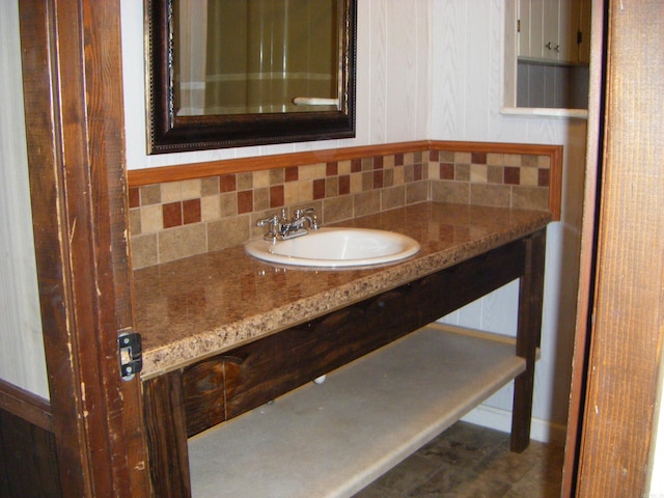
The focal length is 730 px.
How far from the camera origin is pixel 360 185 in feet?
8.27

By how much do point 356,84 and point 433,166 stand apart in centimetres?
59

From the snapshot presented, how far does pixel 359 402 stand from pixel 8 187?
1.31 metres

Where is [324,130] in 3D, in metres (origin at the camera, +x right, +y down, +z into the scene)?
(-0.02, -0.38, 2.31)

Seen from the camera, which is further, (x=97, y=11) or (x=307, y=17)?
(x=307, y=17)

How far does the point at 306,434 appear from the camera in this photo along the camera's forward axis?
1.88 m

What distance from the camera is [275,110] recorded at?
2105mm

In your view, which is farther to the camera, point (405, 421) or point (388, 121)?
point (388, 121)

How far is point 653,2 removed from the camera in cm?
58

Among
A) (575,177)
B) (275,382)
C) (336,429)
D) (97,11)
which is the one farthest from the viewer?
(575,177)

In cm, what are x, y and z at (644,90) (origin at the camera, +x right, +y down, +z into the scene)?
(25, -13, 59)

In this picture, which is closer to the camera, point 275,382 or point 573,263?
point 275,382

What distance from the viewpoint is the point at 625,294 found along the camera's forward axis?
0.63m

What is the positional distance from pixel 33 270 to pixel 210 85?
0.96 metres

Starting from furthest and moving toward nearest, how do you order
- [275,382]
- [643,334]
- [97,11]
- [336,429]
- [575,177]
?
[575,177] > [336,429] > [275,382] > [97,11] > [643,334]

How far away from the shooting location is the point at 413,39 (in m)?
2.72

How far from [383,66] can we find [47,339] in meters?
1.82

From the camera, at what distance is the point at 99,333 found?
1001mm

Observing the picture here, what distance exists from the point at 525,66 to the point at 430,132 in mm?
961

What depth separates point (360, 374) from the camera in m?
2.33

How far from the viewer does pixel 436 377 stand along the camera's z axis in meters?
2.33

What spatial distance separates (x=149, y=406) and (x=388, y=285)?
2.36 feet

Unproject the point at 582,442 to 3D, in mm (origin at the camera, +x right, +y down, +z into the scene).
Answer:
(231, 178, 674)
